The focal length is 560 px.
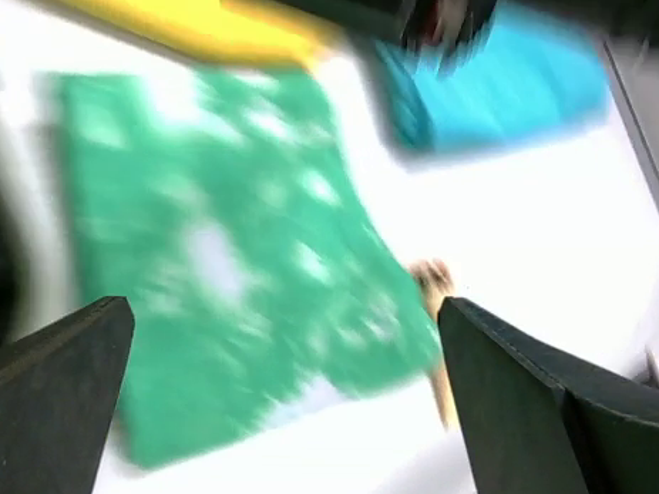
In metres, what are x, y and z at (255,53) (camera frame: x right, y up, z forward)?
(-0.059, 0.153, 0.438)

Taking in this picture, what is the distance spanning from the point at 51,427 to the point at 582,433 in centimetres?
9.0

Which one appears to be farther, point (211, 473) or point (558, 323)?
point (558, 323)

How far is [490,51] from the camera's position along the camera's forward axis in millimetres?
546

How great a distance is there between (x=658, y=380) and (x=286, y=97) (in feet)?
1.734

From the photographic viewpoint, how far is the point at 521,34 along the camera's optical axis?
559 millimetres

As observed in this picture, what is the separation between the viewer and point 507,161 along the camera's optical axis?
58.4 centimetres

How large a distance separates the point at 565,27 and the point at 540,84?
430 millimetres

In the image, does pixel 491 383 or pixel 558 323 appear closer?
pixel 491 383

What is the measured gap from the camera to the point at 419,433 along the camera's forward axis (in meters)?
0.493

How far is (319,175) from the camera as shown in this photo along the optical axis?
44.4 cm

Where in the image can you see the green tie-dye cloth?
(231, 241)

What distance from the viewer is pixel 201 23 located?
0.421 m

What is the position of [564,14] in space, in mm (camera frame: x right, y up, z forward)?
(69, 68, 166)

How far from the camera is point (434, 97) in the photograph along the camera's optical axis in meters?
0.495

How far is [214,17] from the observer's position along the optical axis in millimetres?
426

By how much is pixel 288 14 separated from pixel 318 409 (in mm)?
318

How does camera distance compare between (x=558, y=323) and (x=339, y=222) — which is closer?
(x=339, y=222)
